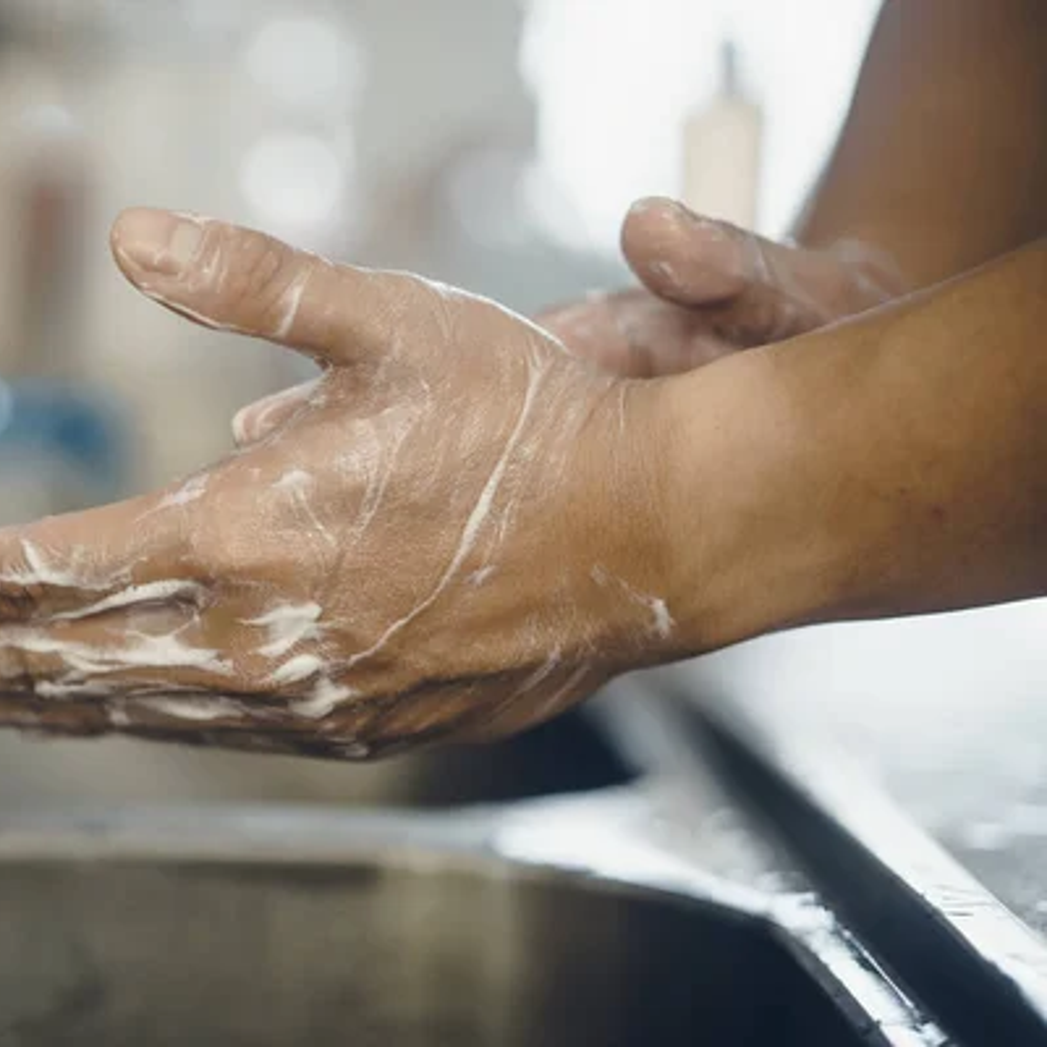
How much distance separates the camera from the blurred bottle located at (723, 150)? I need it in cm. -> 237.2cm.
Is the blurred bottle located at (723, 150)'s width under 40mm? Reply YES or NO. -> NO.
